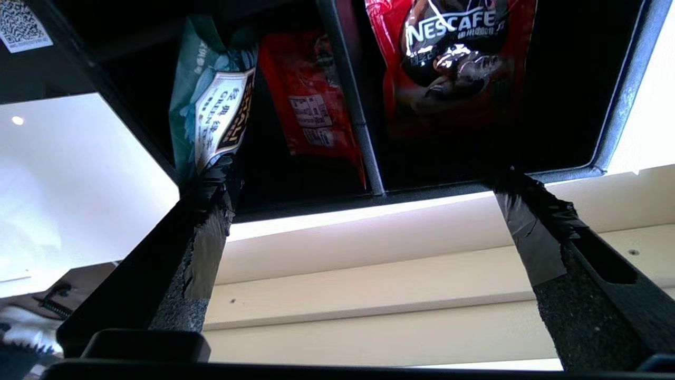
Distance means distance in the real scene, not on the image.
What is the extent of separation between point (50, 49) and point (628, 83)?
0.826ft

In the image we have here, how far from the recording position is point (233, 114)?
0.138 m

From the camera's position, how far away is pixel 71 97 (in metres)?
0.178

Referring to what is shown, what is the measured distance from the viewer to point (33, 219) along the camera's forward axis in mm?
241

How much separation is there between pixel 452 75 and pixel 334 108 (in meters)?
0.053

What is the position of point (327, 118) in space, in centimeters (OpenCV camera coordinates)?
(-0.6, -3.5, 16.0)

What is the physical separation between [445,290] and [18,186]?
0.370 meters

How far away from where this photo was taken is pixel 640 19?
4.29 inches

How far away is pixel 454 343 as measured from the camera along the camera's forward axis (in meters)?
0.329

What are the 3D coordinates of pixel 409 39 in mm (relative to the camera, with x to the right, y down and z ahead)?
(29, -62, 138)

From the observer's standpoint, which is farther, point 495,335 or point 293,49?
point 495,335

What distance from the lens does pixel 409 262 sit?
396 millimetres

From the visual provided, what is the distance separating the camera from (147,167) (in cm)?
20.1

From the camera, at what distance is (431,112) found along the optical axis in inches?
6.12

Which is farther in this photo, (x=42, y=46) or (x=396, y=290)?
(x=396, y=290)

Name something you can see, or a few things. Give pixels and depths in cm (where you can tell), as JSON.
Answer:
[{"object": "green packet", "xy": [211, 105]}, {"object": "red Nescafe packet", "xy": [453, 57], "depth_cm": 14.1}, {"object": "box", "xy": [475, 182]}]

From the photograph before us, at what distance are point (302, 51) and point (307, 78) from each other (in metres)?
0.011
